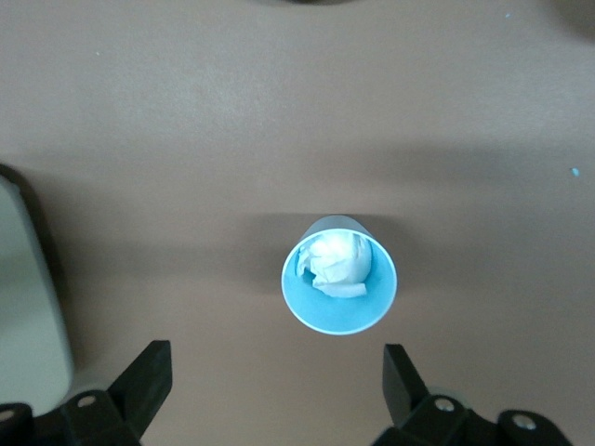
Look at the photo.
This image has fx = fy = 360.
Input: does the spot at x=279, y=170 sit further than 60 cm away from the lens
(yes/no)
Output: no
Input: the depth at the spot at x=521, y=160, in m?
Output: The z-distance from the camera to the spot at x=521, y=160 is 0.287 m.
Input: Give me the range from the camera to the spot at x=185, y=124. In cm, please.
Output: The camera is separated from the spot at x=185, y=124 by 29.9 cm.
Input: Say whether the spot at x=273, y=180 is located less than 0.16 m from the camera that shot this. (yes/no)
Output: no
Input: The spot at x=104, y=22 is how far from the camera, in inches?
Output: The estimated depth of the spot at x=104, y=22 from the camera is 11.1 in.
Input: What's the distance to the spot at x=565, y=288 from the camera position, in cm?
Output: Looking through the camera, the spot at x=565, y=288 is about 31.4 cm away.
